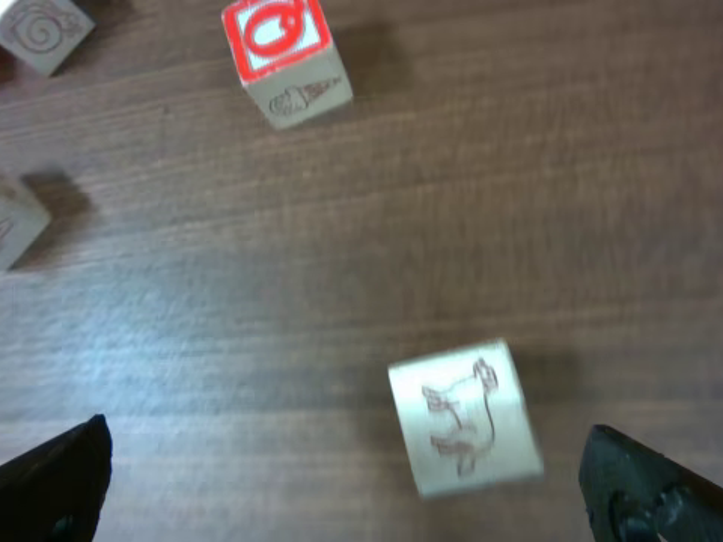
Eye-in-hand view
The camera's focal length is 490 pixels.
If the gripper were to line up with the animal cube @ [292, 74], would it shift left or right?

Left.

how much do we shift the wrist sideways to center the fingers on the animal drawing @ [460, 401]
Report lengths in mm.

Right by 27 millimeters.

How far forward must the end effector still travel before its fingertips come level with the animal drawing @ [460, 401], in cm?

2.1 centimeters.

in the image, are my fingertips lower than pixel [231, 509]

No.

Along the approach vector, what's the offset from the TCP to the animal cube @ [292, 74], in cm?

8.8 centimeters.

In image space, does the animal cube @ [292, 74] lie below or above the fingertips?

Above.

